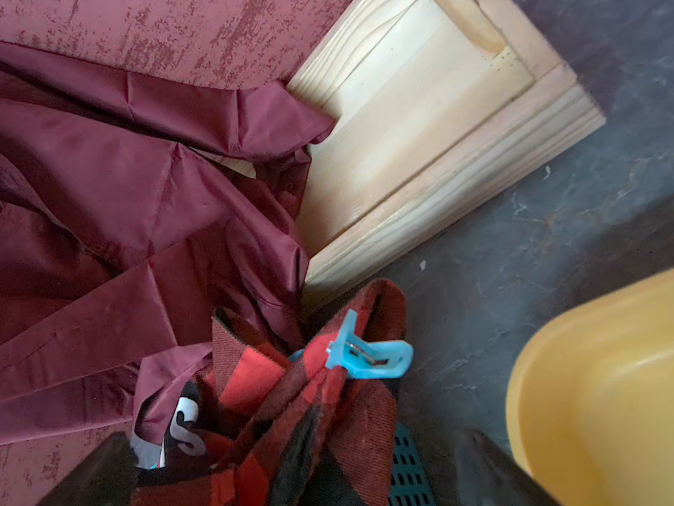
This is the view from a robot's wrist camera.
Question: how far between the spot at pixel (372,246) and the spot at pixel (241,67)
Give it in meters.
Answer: It's about 0.292m.

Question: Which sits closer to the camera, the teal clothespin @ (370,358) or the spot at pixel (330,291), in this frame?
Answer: The teal clothespin @ (370,358) is in front.

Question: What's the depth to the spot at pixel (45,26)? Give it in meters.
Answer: 0.362m, roughly.

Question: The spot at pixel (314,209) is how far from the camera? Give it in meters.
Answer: Looks like 0.426m.

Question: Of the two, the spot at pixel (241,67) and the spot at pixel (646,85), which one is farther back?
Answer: The spot at pixel (241,67) sits farther back.

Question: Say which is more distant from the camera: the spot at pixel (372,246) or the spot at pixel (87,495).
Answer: The spot at pixel (372,246) is deeper.

